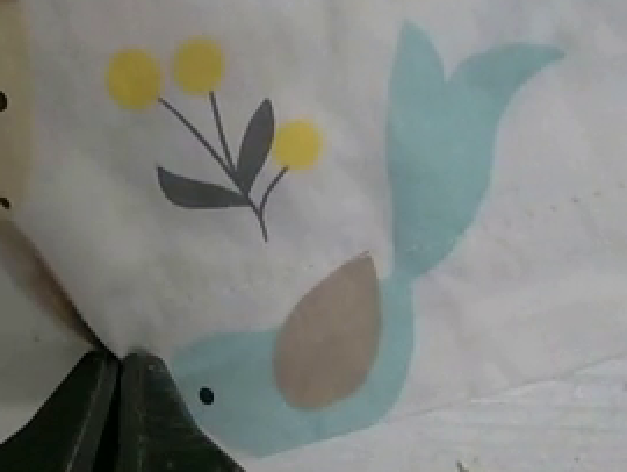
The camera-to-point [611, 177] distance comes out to 14.5 cm.
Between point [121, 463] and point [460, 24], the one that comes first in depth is point [121, 463].
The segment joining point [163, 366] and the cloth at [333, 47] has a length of 5.2 cm.
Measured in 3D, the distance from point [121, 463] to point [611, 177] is 8.8 cm.
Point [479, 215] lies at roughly 14.4 cm from the camera.
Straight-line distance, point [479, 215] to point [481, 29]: 2.8 cm.
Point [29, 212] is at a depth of 13.3 cm.
